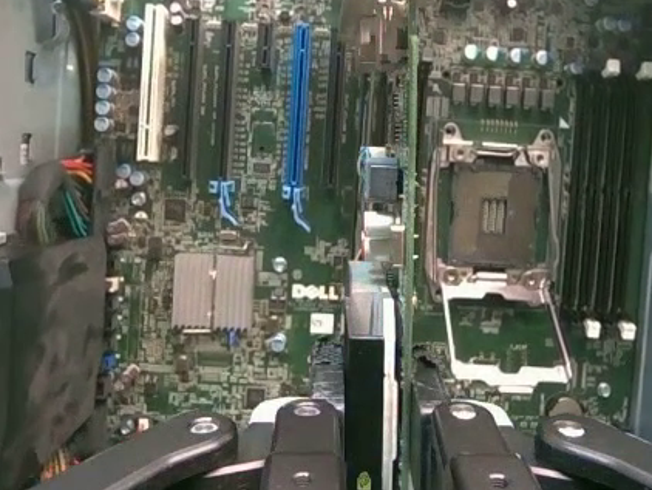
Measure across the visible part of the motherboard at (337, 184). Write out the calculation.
Physical span ≈ 30.7 cm
Edge pixels: (116, 189), (646, 179)
Apparent span = √((646 - 116)² + (189 - 179)²) = 530 px
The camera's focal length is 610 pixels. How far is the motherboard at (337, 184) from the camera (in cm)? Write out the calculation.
Distance from the camera = focal length · physical span / apparent span = 610 · 30.7 / 530 = 35.3 cm
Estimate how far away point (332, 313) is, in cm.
35.3
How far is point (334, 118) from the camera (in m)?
0.345
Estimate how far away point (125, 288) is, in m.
0.348
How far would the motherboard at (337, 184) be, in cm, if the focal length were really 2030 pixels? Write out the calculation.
Distance from the camera = focal length · physical span / apparent span = 2030 · 30.7 / 530 = 117.6 cm
